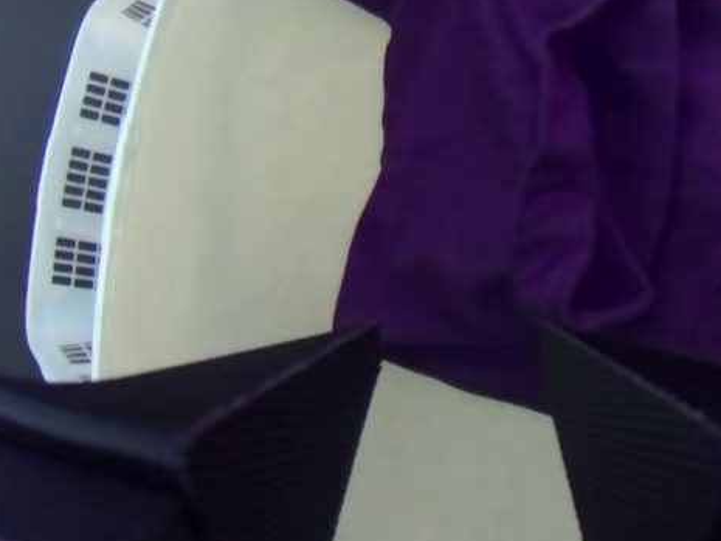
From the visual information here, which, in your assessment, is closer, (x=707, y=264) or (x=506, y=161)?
(x=707, y=264)

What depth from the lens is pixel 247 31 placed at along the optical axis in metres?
0.36

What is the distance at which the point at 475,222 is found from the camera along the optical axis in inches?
7.78

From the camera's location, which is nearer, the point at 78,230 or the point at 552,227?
the point at 552,227

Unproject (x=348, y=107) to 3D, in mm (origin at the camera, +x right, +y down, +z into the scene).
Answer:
(-8, -87, 280)

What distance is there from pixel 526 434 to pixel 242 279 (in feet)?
0.66

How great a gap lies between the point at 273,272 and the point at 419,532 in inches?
6.49

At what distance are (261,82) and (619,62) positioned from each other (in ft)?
0.80

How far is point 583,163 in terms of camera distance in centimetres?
16.7

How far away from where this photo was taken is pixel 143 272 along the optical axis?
437mm

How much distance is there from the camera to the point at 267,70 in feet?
1.10

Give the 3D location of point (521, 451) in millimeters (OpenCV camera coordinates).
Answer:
(63, 76, 203)

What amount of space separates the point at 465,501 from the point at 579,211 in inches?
5.41

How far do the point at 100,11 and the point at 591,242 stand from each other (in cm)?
83.4

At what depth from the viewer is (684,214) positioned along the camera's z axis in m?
0.15

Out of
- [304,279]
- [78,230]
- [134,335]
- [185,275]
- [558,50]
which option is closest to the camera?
[558,50]

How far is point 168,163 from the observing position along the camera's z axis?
421mm

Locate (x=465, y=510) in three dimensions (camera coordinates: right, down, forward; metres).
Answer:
(0.042, 0.109, 0.219)

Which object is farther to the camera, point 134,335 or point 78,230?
point 78,230

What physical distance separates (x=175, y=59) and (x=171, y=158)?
0.10 meters

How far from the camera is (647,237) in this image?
0.16 metres

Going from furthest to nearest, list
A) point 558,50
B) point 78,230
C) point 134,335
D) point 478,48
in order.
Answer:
1. point 78,230
2. point 134,335
3. point 478,48
4. point 558,50

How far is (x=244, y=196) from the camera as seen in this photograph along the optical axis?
1.112ft
